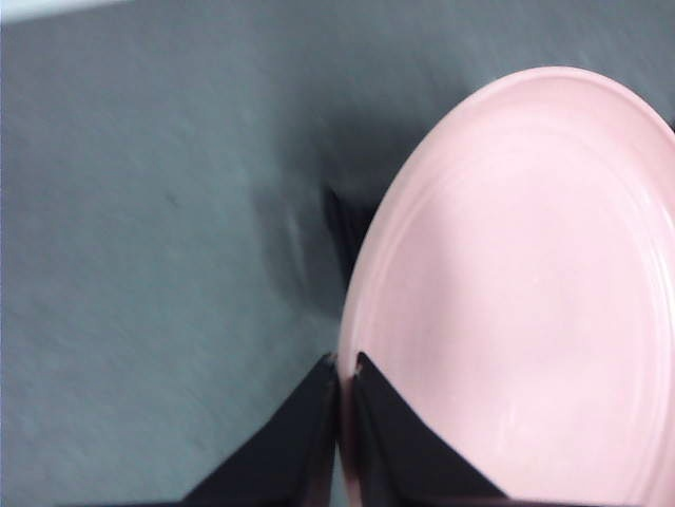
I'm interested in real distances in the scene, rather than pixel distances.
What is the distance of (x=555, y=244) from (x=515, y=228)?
21 mm

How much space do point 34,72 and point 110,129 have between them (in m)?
0.12

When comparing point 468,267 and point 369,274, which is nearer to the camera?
point 369,274

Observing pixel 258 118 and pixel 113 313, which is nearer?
pixel 113 313

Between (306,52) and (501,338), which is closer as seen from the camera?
(501,338)

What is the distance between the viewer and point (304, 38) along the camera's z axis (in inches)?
21.74

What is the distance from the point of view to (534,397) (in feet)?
0.55

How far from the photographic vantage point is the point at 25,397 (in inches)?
17.53

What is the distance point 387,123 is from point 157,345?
328 millimetres

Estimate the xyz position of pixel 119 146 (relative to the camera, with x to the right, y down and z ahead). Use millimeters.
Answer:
(-242, -115, 515)

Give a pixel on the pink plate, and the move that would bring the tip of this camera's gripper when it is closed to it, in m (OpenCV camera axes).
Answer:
(527, 306), offset (0.063, -0.011, 0.046)

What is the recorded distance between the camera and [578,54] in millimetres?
545

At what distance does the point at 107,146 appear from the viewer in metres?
0.52

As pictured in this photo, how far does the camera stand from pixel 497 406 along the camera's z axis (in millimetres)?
160

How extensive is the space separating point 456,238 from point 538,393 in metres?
0.07

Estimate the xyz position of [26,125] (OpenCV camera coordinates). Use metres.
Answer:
(-0.347, -0.140, 0.523)

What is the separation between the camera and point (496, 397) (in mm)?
160

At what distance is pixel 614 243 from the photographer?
7.54 inches
